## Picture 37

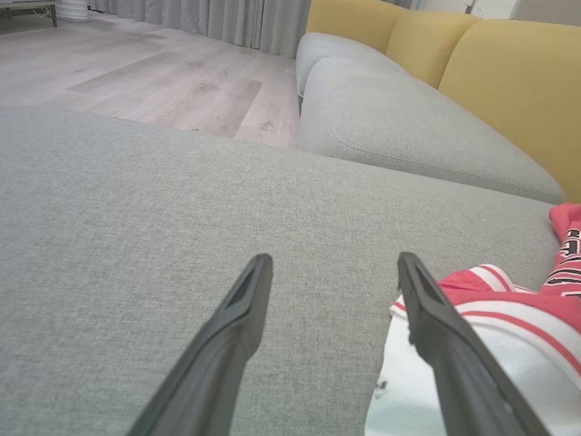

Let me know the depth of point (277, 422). 130 millimetres
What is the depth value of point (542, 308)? 133 millimetres
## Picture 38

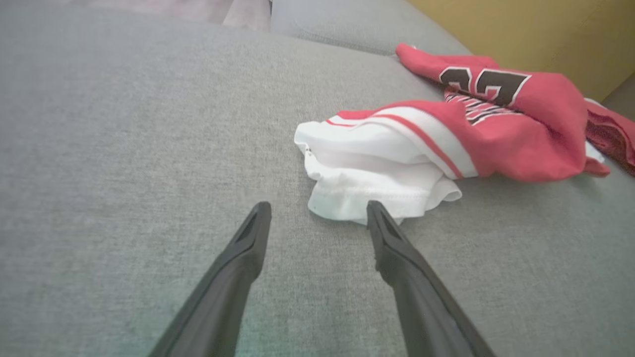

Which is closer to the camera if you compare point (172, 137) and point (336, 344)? point (336, 344)
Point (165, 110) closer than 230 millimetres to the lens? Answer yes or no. yes
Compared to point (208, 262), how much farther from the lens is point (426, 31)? 510 millimetres
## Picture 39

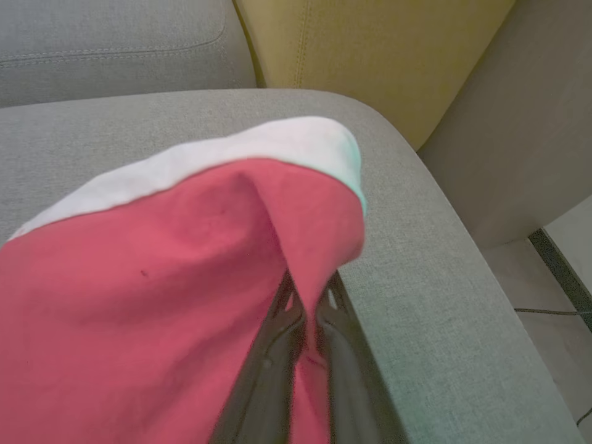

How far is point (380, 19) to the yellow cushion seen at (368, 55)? 41 millimetres
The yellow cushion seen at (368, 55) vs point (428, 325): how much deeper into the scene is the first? 199 millimetres
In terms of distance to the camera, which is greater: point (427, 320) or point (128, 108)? point (128, 108)
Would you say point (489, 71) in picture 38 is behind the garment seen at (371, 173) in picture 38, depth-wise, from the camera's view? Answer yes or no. yes
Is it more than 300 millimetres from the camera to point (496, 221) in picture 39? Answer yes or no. yes
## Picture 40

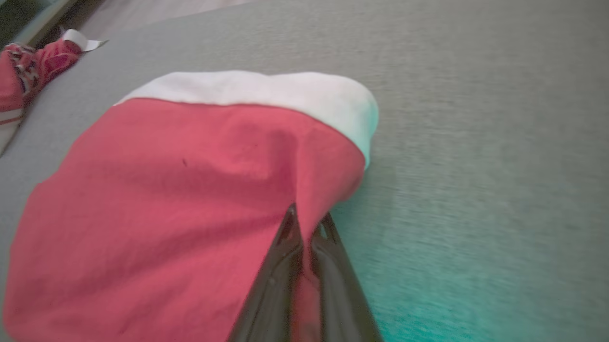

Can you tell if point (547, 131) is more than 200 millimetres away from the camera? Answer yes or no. no
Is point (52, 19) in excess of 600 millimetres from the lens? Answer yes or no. yes
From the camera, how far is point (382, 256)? 97 millimetres
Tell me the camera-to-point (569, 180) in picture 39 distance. 507 millimetres
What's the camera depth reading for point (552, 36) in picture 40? 133 millimetres
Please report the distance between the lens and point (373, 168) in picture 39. 271 millimetres
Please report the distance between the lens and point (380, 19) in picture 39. 351 millimetres
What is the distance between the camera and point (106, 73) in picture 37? 1738 millimetres
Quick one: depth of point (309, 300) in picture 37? 182 millimetres
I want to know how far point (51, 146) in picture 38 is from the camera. 126 millimetres
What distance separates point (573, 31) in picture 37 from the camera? 776 millimetres
